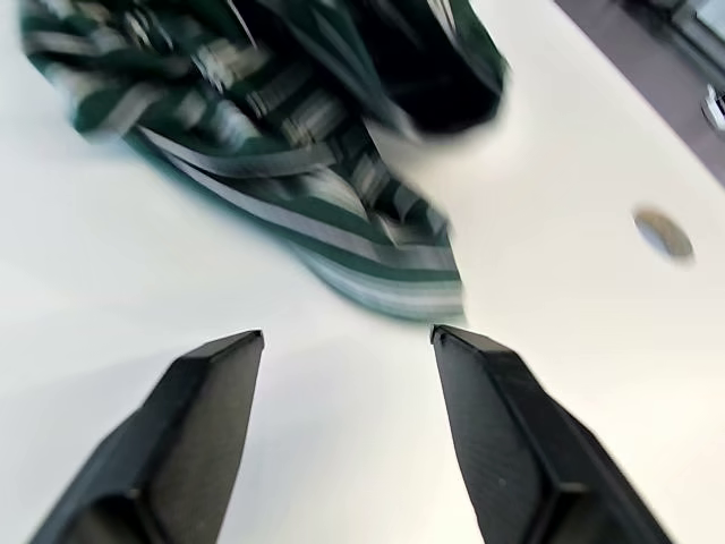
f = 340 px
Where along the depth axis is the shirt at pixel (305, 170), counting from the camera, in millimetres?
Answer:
182 millimetres.
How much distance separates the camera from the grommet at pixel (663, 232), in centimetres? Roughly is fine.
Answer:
27 centimetres.
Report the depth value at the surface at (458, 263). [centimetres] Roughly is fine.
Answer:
21 centimetres.
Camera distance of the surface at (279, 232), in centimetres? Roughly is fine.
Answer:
18 centimetres.
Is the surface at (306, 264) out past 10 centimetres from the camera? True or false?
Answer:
True.
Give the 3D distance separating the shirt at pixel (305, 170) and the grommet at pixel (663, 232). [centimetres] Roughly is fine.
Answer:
29 centimetres.
